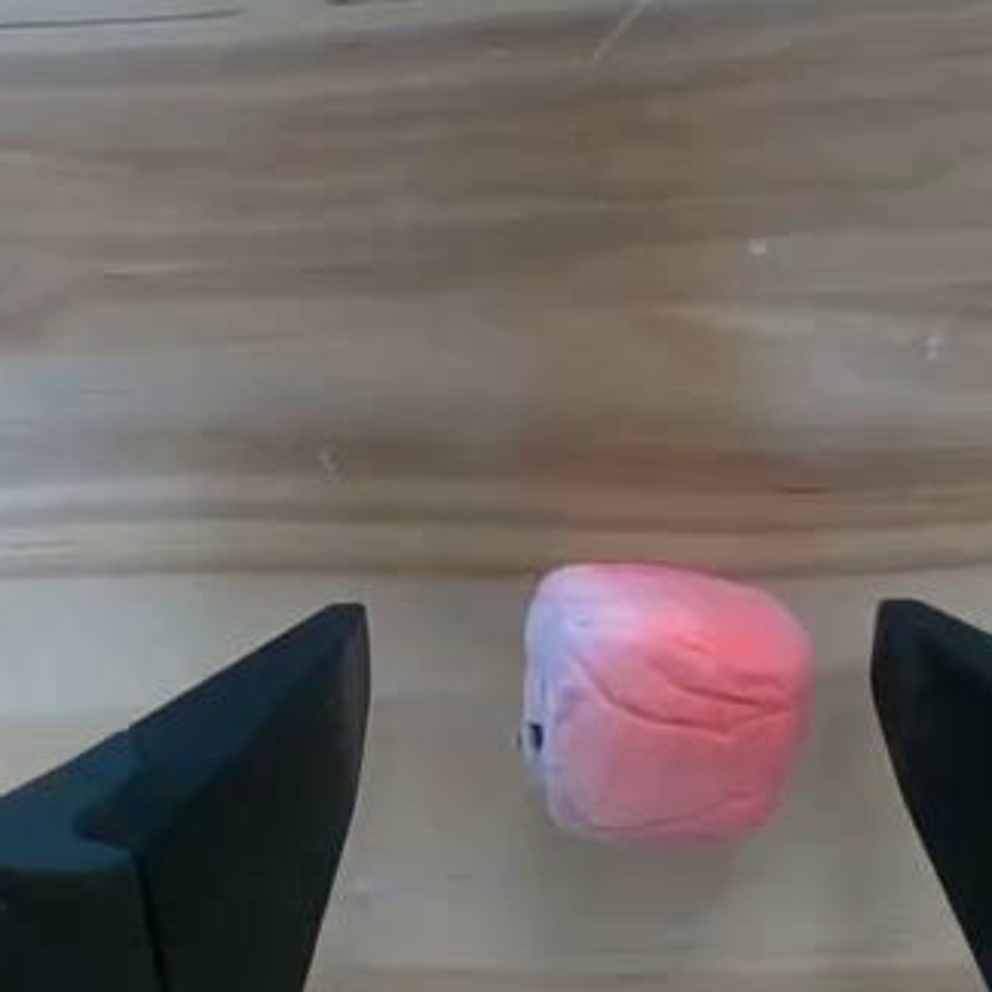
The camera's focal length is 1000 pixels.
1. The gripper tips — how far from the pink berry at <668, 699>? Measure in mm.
12 mm
